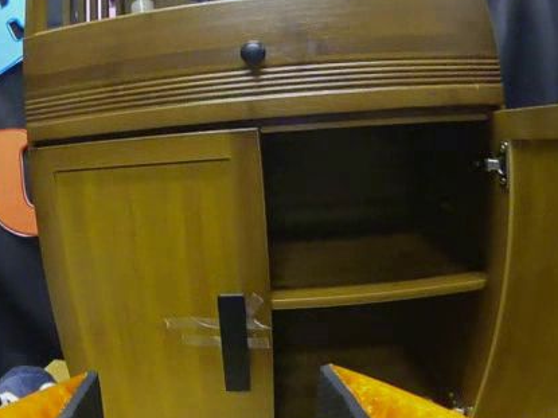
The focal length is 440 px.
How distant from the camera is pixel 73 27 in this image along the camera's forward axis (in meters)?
0.40

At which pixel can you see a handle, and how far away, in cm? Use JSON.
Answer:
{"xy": [233, 342], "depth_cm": 43.4}

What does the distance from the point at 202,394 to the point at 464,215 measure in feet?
1.37

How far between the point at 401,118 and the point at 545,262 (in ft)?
0.72

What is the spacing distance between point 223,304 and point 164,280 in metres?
0.07

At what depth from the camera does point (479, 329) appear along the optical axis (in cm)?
48.6

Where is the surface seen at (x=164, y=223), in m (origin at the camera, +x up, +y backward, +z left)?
(-0.018, -0.435, 0.118)

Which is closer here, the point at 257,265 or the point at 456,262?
the point at 257,265

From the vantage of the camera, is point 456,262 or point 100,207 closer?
point 100,207

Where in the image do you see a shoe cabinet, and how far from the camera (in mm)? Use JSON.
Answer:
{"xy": [262, 62], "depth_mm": 408}

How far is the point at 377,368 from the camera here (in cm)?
71.1

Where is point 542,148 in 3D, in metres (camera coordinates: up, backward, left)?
(0.058, -0.343, -0.247)

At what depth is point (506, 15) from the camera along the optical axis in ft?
3.08

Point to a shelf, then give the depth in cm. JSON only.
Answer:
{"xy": [375, 286], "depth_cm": 47.2}

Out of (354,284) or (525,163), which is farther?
(354,284)

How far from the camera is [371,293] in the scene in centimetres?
45.5

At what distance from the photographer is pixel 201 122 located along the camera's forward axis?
0.42 meters

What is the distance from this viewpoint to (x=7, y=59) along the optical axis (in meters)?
0.83

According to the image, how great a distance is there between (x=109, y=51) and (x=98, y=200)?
0.18m

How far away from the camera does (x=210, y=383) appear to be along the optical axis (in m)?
0.47
